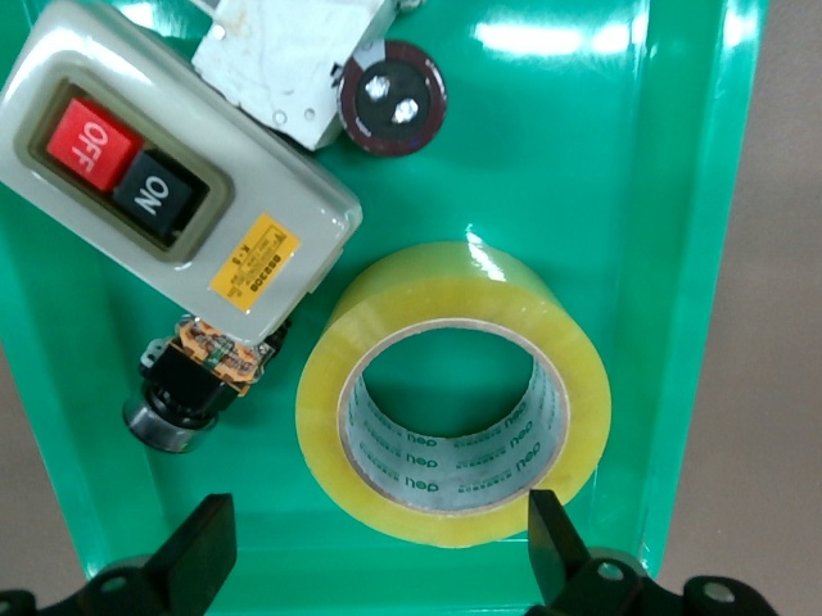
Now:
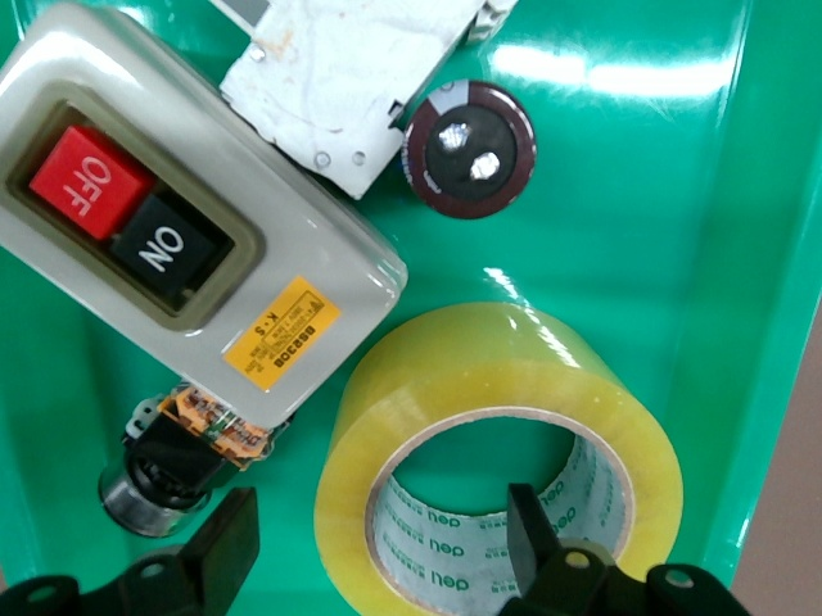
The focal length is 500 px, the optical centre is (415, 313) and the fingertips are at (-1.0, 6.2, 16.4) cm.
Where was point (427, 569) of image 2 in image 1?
[401, 475]
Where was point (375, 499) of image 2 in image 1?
[347, 407]
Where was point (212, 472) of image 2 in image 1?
[214, 395]
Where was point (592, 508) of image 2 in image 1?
[543, 417]
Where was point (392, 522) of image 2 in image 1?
[370, 437]
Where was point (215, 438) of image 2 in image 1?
[213, 365]
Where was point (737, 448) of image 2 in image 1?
[669, 357]
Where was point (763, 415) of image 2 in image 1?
[688, 324]
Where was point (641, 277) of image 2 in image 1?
[580, 210]
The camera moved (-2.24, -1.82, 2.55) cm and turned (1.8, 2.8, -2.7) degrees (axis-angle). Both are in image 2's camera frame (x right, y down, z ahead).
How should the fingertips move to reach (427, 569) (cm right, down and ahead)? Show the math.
In image 1: (401, 475)
Lens distortion: small
Corrected for the turn = (401, 475) rotated by (-1.8, -2.8, 2.7) degrees = (368, 492)
Shift in y = 492 - 569 = -77 px
Pixels from centre = 492 - 313 = 179 px
Depth = (focal length · move down - pixels from centre · move ahead) / shift = (500 · (-1.82) - 179 · 2.55) / (-77) = (-910 - 456.45) / (-77) = -1366.45 / (-77) = 17.7 cm
Right of the camera = (x - centre x) · depth / focal length = (427 - 415) · 17.7 / 500 = 0.4 cm
Down from the camera = (y - centre y) · depth / focal length = (569 - 313) · 17.7 / 500 = 9.1 cm
Offset = (right, down, depth) - fingertips = (0.4, 9.1, 17.7) - (-1.0, 6.2, 16.4) = (1.4, 2.9, 1.3) cm
Between the fingers? no
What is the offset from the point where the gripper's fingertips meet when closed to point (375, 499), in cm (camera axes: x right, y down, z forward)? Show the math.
In image 1: (347, 407)
Lens distortion: small
Corrected for the turn = (347, 407) rotated by (-1.8, -2.8, 2.7) degrees = (317, 420)
Shift in y = 420 - 499 = -79 px
Pixels from centre = 420 - 313 = 107 px
Depth = (focal length · move down - pixels from centre · move ahead) / shift = (500 · (-1.82) - 107 · 2.55) / (-79) = (-910 - 272.85) / (-79) = -1182.85 / (-79) = 15.0 cm
Right of the camera = (x - centre x) · depth / focal length = (375 - 415) · 15.0 / 500 = -1.2 cm
Down from the camera = (y - centre y) · depth / focal length = (499 - 313) · 15.0 / 500 = 5.6 cm
Offset = (right, down, depth) - fingertips = (-1.2, 5.6, 15.0) - (-1.0, 6.2, 16.4) = (-0.2, -0.6, -1.4) cm
Between the fingers? yes
